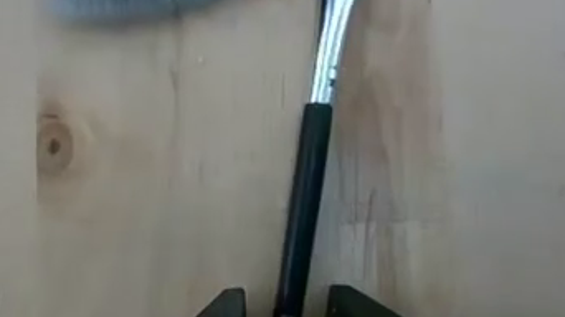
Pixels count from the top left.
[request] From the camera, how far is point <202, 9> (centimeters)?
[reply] 12.0 cm.
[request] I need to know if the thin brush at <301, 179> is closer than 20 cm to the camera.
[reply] Yes.
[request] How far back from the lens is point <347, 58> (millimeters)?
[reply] 120 mm.
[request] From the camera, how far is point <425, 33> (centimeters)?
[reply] 12.2 cm.
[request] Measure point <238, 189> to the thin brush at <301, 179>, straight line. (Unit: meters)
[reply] 0.013 m.
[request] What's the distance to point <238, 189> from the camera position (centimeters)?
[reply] 11.2 cm.
